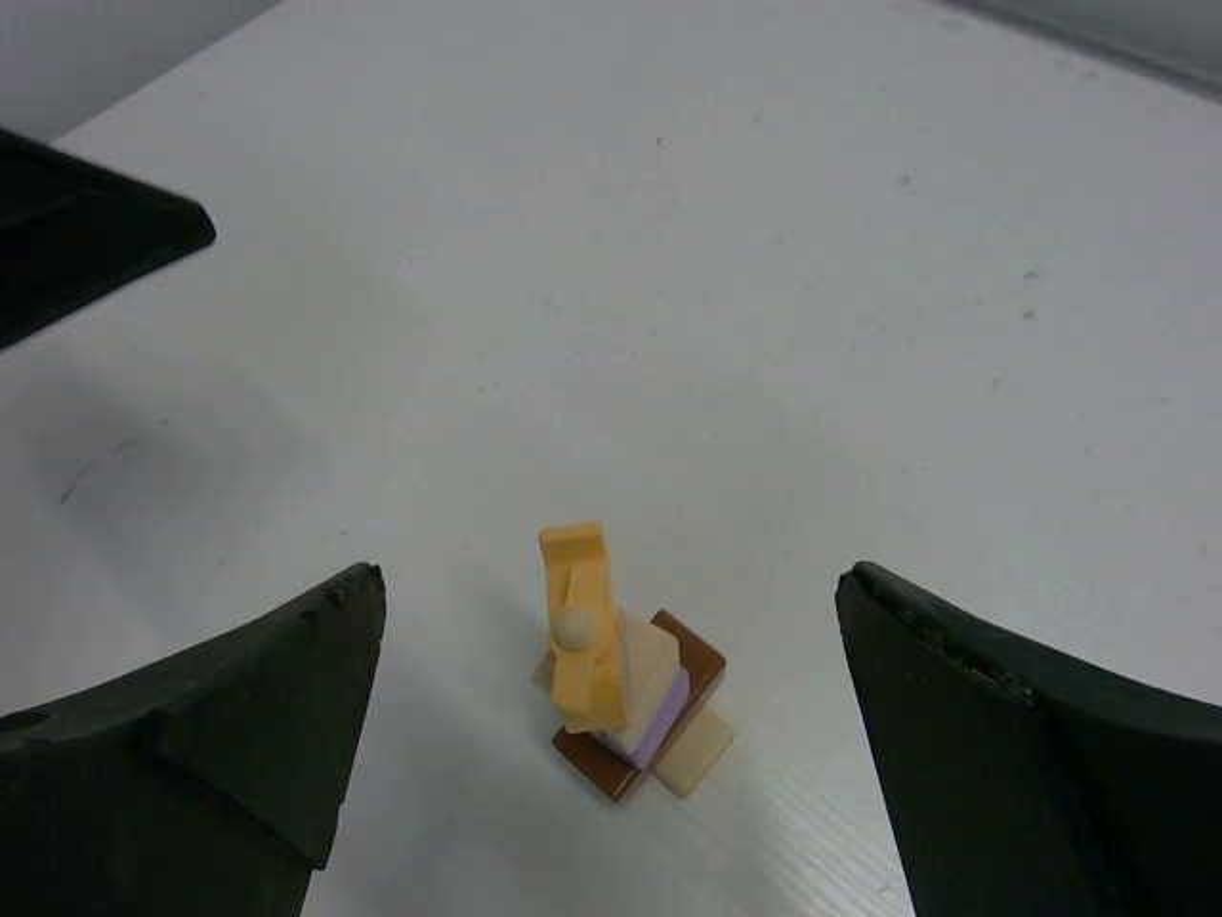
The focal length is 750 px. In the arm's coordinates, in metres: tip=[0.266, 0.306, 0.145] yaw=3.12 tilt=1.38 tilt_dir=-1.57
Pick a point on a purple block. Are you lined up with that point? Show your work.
Purple block: pixel (676, 707)
Spot straight below the gripper: (622, 625)
Error right in the image ~ 0.010 m
Error up in the image ~ -0.001 m
Image right, in the arm's axes = (cos(yaw), sin(yaw)) = (cos(3.12), sin(3.12)) = (-1.000, 0.022)
Image up, in the arm's axes = (-sin(yaw), cos(yaw)) = (-0.022, -1.000)
Move = error right * image right + error up * image up = 0.010 * (-1.000, 0.022) + (-0.001) * (-0.022, -1.000) = (-0.010, 0.001) m
New position = tip + move = (0.266, 0.306) + (-0.010, 0.001) = (0.256, 0.307) m
Length of the move = sqrt((-0.010)**2 + 0.001**2) = 0.010 m
Lined up (within 0.02 m)? 0.010 < 0.02, so yes
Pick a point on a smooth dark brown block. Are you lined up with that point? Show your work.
Smooth dark brown block: pixel (604, 768)
Spot straight below the gripper: (622, 625)
Error right in the image ~ -0.014 m
Error up in the image ~ -0.017 m
Image right, in the arm's axes = (cos(yaw), sin(yaw)) = (cos(3.12), sin(3.12)) = (-1.000, 0.022)
Image up, in the arm's axes = (-sin(yaw), cos(yaw)) = (-0.022, -1.000)
Move = error right * image right + error up * image up = -0.014 * (-1.000, 0.022) + (-0.017) * (-0.022, -1.000) = (0.014, 0.017) m
New position = tip + move = (0.266, 0.306) + (0.014, 0.017) = (0.280, 0.323) m
Length of the move = sqrt(0.014**2 + 0.017**2) = 0.022 m
Lined up (within 0.02 m)? 0.022 >= 0.02, so no
